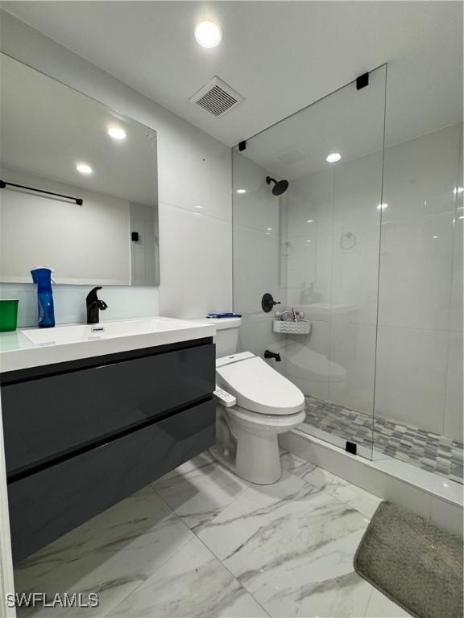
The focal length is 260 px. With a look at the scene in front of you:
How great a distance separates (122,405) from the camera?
800 millimetres

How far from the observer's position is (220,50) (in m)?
1.14

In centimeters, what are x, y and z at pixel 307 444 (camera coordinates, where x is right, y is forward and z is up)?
(45, 153, -81)

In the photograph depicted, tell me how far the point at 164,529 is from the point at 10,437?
812mm

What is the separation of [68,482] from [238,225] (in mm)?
1696

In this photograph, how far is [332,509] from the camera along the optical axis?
3.87 feet

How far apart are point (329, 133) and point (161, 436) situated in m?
1.95

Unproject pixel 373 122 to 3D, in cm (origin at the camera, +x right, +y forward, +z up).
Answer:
(84, 153, 111)

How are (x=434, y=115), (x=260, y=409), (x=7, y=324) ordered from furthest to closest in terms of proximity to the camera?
1. (x=434, y=115)
2. (x=260, y=409)
3. (x=7, y=324)

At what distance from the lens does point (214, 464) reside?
1474 mm

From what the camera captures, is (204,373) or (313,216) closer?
(204,373)

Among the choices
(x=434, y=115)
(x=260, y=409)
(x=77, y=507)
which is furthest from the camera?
(x=434, y=115)

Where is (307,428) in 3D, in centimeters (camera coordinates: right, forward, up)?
(47, 162, -75)

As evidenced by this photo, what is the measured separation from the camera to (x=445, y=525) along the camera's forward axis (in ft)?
3.55

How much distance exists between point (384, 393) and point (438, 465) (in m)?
0.59

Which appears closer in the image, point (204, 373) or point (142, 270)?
point (204, 373)

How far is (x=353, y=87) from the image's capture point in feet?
4.43

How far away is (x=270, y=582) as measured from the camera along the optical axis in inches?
34.7

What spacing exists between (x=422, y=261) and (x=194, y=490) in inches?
76.9

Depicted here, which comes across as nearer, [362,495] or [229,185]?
[362,495]

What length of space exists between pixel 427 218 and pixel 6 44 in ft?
7.55

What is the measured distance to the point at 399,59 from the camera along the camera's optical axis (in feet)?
3.92

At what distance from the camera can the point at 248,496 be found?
1.25m
